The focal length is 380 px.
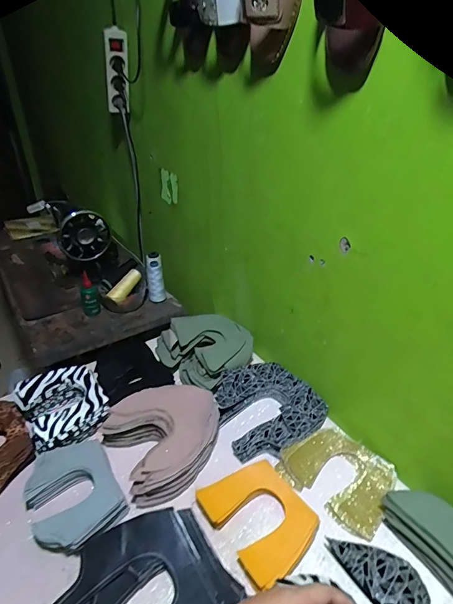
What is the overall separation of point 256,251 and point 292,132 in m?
0.244

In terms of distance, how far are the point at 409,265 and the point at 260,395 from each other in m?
0.380

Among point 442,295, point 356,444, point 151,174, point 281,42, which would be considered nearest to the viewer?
point 442,295

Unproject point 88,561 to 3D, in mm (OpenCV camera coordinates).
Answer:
(-180, 340, 501)

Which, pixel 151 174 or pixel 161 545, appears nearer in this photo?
pixel 161 545

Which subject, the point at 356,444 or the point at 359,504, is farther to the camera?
the point at 356,444

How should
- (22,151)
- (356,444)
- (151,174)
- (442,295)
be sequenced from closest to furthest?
(442,295) → (356,444) → (151,174) → (22,151)

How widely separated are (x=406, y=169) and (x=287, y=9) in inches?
10.19

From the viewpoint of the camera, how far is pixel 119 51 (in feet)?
2.895

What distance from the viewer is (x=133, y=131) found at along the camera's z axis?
984 millimetres

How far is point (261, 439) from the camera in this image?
0.649 metres

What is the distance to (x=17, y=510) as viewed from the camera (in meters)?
0.570

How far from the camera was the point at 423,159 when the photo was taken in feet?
1.440

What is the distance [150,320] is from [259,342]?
0.314m

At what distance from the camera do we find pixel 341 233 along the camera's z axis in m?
0.563

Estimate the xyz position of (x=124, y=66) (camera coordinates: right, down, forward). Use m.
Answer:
(-0.244, -0.559, 0.912)

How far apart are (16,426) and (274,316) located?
0.508 m

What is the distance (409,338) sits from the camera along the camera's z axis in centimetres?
52.0

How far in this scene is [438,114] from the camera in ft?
1.336

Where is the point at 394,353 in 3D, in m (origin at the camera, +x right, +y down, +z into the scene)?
(0.240, 0.074, 0.550)

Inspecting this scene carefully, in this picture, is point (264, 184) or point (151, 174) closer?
point (264, 184)

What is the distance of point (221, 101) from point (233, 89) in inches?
1.24

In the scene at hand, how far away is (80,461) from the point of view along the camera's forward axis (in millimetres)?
597
